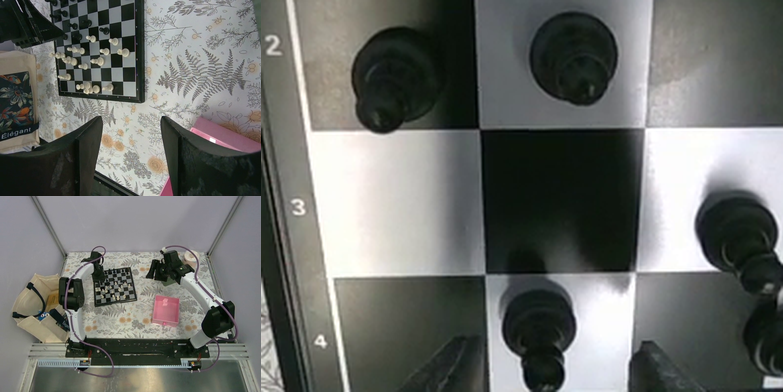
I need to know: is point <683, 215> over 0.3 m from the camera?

no

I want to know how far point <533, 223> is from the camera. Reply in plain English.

That's 0.156 m.

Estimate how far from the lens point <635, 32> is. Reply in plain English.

0.141 m from the camera.

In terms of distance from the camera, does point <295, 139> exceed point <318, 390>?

no

